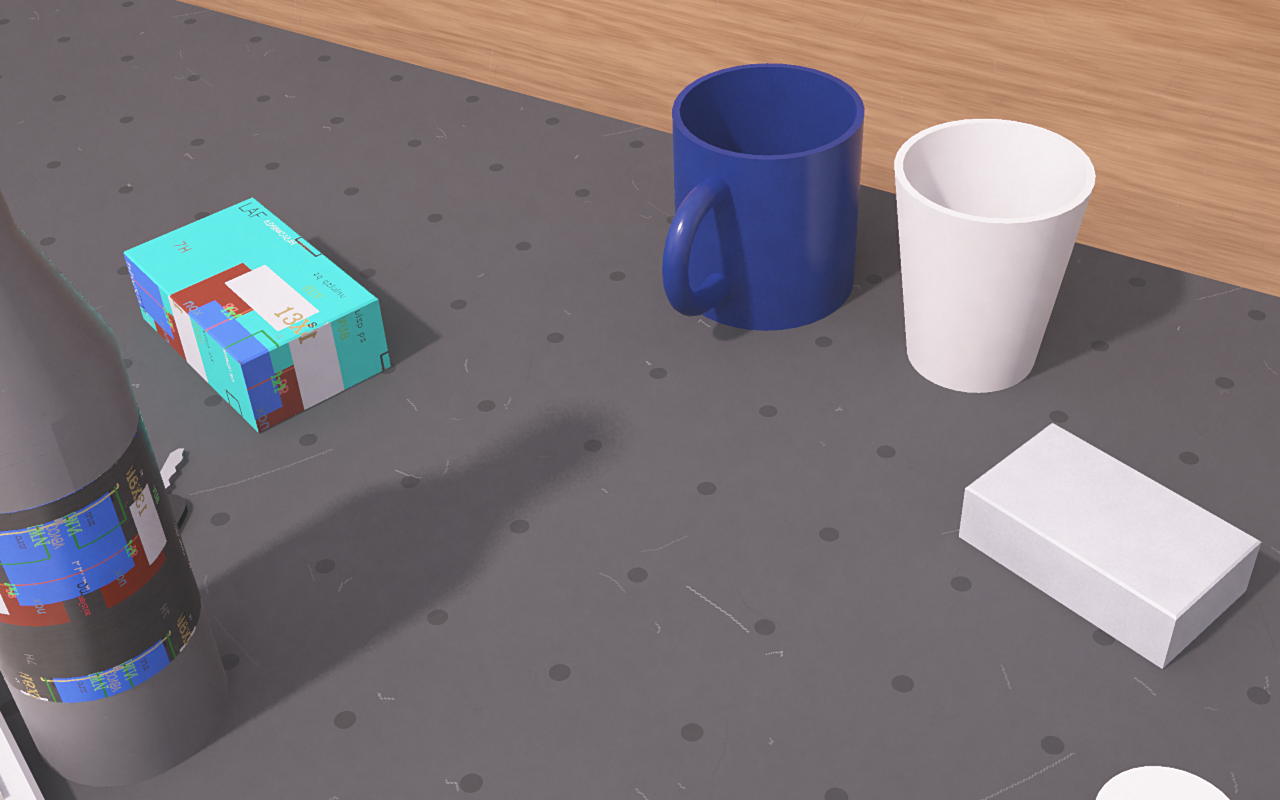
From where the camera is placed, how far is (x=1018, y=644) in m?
0.493

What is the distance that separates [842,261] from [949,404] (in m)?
0.076

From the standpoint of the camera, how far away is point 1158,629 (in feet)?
1.558

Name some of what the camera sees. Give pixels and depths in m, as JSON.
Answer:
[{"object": "box", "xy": [259, 312], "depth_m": 0.587}]

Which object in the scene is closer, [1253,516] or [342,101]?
[1253,516]

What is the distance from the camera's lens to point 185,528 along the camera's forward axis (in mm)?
548

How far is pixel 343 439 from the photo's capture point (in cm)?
58.2

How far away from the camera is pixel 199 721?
0.469 meters

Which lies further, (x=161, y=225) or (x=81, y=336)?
(x=161, y=225)

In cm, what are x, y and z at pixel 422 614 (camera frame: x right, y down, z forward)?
(-7.3, 7.2, 51.3)

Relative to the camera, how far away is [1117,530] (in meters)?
0.496

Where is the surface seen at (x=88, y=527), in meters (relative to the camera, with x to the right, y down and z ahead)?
(-0.145, 0.034, 0.403)

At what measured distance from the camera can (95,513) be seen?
40.3 centimetres

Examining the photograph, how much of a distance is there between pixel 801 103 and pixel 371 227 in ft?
0.662

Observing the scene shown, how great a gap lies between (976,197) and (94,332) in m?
0.342

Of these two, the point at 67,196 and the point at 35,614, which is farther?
the point at 67,196

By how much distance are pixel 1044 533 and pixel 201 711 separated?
0.271 meters

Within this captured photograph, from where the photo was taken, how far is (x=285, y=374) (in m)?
0.580
